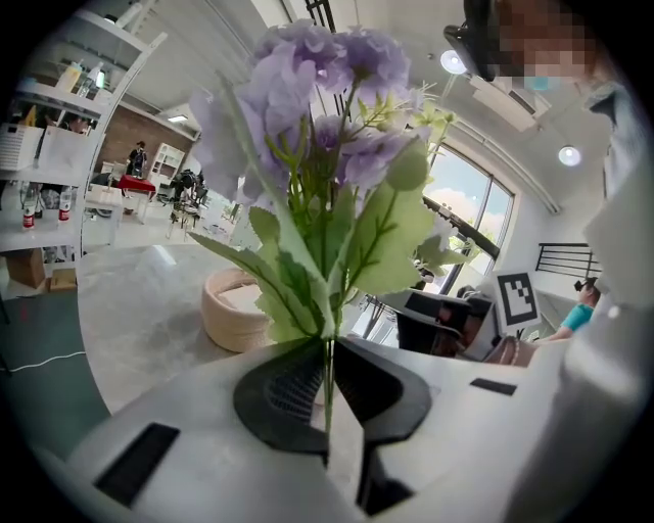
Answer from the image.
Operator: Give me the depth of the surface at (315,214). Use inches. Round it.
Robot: Depth: 4 in.
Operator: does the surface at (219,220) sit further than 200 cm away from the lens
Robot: yes
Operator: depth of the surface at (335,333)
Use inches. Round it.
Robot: The depth is 4 in.
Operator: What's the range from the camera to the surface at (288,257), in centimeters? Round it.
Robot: About 10 cm.
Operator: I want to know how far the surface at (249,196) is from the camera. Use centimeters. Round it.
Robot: 10 cm or so.
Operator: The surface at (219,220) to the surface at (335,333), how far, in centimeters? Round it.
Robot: ~477 cm
